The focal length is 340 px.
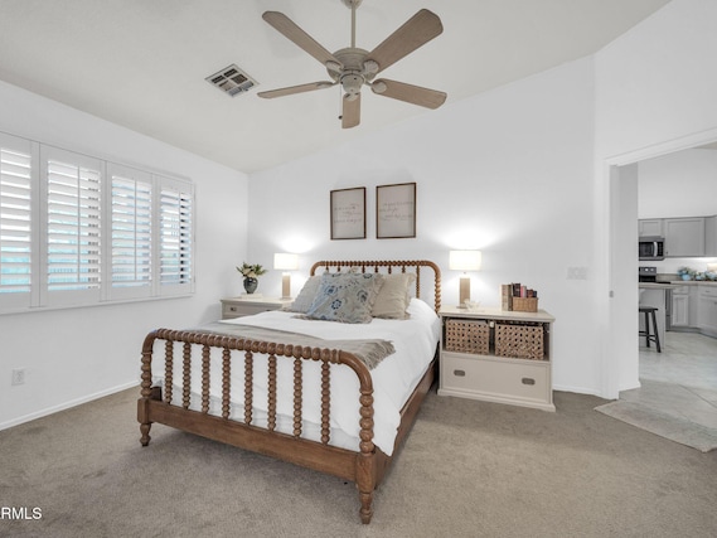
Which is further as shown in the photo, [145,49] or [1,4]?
[145,49]

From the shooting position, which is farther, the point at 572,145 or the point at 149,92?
the point at 572,145

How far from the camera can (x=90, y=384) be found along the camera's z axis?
3.01 meters

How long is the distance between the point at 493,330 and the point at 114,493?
3.12 metres

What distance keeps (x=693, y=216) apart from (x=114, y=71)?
8.61m

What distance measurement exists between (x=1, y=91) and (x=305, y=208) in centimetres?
282

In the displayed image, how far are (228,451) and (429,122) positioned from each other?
3.65 metres

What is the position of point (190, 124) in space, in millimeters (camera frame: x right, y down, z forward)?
(-1641, -1418, 3341)

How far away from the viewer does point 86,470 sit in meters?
1.98

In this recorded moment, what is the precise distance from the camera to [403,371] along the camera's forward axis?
7.07 feet

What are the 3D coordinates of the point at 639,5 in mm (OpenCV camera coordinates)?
(2123, -1991, 2628)

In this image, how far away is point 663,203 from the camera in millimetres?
6428

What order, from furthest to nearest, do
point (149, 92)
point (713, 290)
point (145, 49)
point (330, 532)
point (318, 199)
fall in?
point (713, 290), point (318, 199), point (149, 92), point (145, 49), point (330, 532)

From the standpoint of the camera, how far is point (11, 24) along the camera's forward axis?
6.54 feet

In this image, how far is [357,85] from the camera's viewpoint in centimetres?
207

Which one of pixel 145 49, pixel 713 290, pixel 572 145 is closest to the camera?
pixel 145 49

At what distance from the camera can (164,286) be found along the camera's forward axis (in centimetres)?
363

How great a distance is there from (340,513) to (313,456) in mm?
287

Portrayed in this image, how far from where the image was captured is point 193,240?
13.0ft

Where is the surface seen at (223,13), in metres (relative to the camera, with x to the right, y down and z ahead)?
(-0.85, -1.61, 2.15)

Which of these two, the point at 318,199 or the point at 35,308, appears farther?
the point at 318,199

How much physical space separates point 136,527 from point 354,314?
185cm

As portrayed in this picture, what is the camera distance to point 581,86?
10.8 feet
